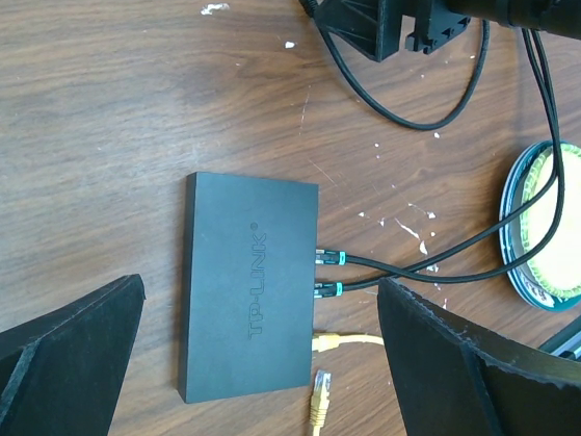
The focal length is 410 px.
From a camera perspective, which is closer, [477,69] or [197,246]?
[197,246]

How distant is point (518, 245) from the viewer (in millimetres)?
436

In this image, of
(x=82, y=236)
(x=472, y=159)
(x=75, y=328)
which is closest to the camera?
(x=75, y=328)

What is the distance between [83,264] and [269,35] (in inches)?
8.92

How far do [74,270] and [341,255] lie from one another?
0.202 meters

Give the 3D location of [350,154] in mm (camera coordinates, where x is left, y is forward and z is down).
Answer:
(-54, 369, -57)

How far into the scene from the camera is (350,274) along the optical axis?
1.203ft

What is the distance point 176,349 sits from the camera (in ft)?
0.961

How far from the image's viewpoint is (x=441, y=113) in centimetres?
42.6

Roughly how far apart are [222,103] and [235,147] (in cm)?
3.5

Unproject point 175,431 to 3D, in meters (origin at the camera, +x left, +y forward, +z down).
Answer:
(0.084, 0.292, 0.156)

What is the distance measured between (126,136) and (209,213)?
7.9 centimetres

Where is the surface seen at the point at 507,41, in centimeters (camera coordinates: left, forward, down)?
(-25.8, 48.2, -20.9)

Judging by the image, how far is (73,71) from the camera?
26.2 cm

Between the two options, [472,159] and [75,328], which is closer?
[75,328]

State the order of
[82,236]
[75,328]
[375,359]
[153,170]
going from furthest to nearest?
[375,359]
[153,170]
[82,236]
[75,328]

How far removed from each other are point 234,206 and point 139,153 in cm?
7.6

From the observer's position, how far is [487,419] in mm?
73

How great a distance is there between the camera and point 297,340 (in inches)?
12.30

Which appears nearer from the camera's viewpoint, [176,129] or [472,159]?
[176,129]

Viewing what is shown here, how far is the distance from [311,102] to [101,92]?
0.547 ft

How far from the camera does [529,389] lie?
61 mm

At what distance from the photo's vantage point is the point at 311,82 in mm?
350
